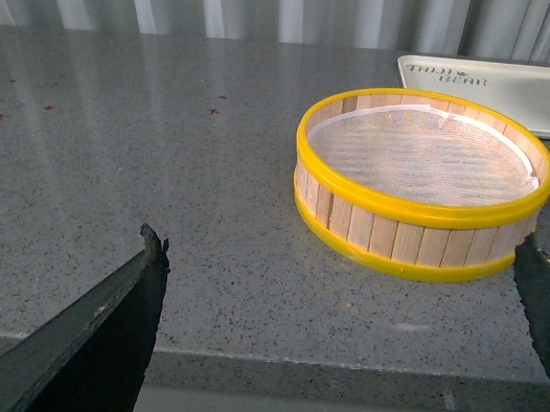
how far r the fingers from the basket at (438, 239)
a: 43.6 cm
b: 91.5 cm
c: 20.8 cm
c: 20.8 cm

